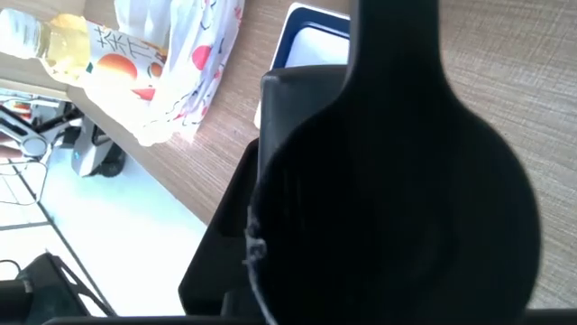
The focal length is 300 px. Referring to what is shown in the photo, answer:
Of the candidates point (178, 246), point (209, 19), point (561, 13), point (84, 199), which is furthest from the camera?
point (84, 199)

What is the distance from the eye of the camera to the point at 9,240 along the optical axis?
216.0 cm

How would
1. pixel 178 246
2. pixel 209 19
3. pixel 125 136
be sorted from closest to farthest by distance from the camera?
pixel 209 19 < pixel 125 136 < pixel 178 246

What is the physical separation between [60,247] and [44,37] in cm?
265.3

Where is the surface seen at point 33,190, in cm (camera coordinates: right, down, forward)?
(-239.1, 27.9, 273.0)

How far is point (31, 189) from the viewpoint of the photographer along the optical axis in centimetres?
274.9

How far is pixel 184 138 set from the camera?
0.397m

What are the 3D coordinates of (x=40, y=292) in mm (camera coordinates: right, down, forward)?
(-405, 216, 474)

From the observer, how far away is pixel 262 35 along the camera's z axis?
1.077 feet

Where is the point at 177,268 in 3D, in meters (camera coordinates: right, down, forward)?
(-0.571, 0.553, 1.500)

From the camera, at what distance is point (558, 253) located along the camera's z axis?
18.3 centimetres

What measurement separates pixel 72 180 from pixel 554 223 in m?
2.778

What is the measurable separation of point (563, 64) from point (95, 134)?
6.448ft

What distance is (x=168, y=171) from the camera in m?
0.414

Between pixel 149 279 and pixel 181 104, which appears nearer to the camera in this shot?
pixel 181 104

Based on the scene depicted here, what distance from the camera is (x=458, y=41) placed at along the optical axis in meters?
0.220

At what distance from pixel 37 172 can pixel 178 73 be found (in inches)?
127.60

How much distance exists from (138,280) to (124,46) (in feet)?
5.627

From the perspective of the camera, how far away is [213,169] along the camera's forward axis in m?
0.362

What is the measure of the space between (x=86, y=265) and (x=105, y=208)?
465mm

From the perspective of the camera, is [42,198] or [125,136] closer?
[125,136]

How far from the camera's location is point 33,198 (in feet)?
8.786

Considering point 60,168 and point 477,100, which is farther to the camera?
point 60,168
